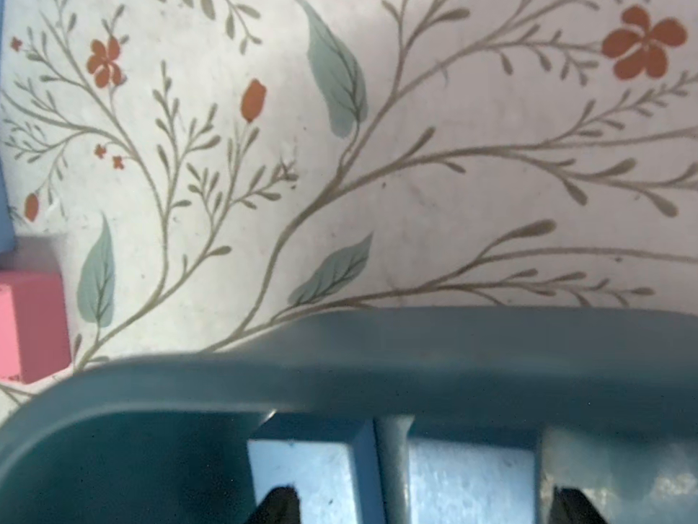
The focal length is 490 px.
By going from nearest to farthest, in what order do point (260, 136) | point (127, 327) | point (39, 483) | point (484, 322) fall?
point (39, 483) → point (484, 322) → point (260, 136) → point (127, 327)

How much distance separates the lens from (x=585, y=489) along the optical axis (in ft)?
0.36

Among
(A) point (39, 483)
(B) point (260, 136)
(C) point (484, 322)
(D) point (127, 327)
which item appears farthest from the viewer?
(D) point (127, 327)

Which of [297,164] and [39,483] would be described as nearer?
[39,483]

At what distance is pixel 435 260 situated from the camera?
0.12 metres

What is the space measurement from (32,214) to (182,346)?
64 mm

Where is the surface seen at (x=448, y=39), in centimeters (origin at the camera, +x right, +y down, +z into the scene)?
(2.3, -4.7, 10.5)

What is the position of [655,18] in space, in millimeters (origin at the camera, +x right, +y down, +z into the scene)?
(62, -46, 88)

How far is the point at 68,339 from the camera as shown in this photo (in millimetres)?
171

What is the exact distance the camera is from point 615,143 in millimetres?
95

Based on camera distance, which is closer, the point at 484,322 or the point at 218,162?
the point at 484,322

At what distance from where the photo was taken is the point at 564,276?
0.341 feet

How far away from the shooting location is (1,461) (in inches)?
3.08

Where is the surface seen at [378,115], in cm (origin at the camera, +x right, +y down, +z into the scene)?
(0.8, -3.3, 11.6)

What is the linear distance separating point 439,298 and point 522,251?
0.90 inches

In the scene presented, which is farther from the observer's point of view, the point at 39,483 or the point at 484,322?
the point at 484,322

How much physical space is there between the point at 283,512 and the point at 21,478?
0.04 m

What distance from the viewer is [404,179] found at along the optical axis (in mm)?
116

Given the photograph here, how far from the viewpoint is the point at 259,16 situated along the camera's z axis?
0.406 ft

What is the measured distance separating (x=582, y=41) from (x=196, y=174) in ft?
0.34

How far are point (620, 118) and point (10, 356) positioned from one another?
176mm

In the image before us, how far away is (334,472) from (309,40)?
96 millimetres

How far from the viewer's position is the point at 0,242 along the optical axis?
0.17 metres
